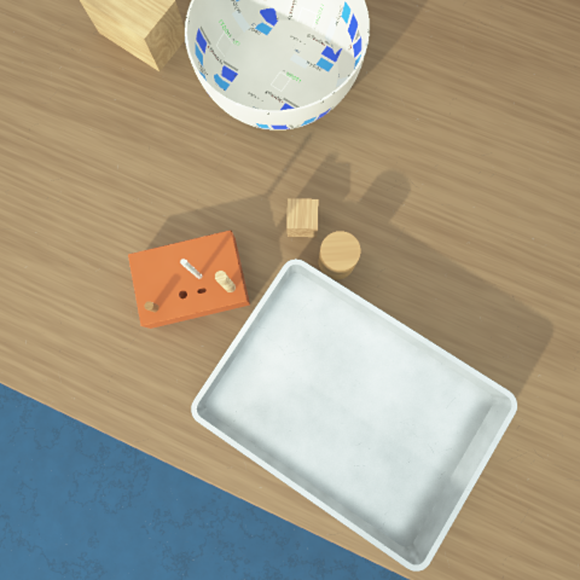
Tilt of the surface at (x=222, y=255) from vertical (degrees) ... 90 degrees
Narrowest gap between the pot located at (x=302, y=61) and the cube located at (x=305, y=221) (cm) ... 6.7 centimetres
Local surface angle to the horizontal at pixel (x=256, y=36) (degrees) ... 0 degrees
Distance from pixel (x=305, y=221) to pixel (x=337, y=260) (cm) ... 5.1 centimetres
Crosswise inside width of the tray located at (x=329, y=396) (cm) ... 15.3 centimetres
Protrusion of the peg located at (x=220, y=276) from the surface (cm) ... 5.3 centimetres
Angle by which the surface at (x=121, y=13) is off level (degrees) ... 1 degree
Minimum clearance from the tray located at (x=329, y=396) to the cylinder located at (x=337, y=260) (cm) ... 0.7 centimetres
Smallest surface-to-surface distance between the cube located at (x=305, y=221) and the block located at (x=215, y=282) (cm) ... 5.0 centimetres
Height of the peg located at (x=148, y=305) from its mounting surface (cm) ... 1.7 centimetres
